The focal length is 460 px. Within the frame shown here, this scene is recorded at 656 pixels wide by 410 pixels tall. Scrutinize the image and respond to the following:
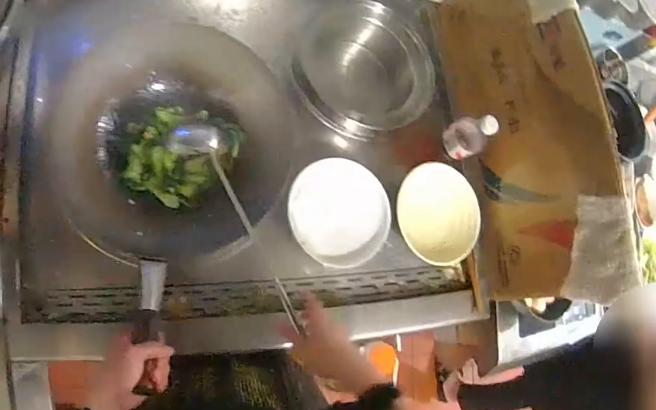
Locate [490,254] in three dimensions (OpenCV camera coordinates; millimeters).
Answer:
(354, 104, 944)

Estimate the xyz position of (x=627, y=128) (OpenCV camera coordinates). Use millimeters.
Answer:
(722, -181, 910)

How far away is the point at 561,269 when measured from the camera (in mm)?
902

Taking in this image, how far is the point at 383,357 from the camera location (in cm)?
117.1

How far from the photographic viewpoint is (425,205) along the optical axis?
916 mm

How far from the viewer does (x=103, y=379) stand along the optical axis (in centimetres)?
50.7

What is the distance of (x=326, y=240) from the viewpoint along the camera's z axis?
84.3 cm

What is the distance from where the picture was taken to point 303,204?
2.741 ft

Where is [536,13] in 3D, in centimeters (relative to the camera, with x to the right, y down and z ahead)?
(40.1, -35.1, 74.0)

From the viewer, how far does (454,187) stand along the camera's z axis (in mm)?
927

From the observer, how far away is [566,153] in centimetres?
81.3

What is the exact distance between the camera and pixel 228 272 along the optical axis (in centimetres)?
79.7
